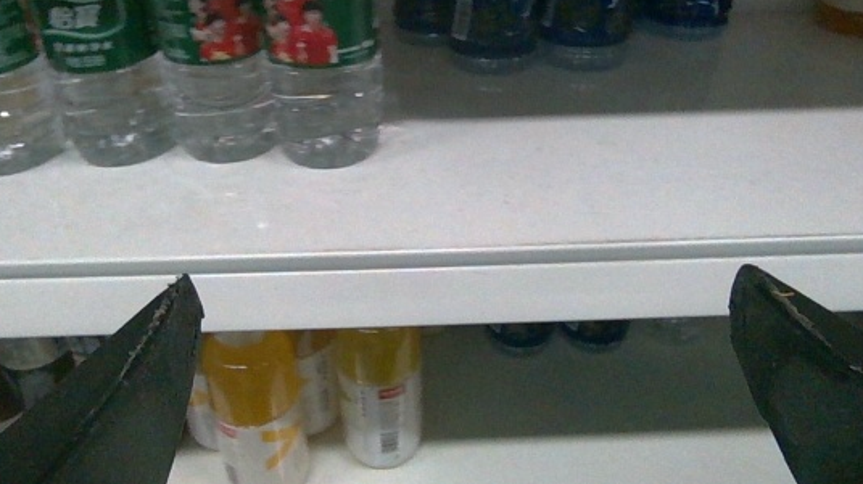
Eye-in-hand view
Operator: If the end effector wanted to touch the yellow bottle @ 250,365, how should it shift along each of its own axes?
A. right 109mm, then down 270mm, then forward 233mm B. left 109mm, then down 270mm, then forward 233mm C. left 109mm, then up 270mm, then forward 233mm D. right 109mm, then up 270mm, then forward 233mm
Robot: B
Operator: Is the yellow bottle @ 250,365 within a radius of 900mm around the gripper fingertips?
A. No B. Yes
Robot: B
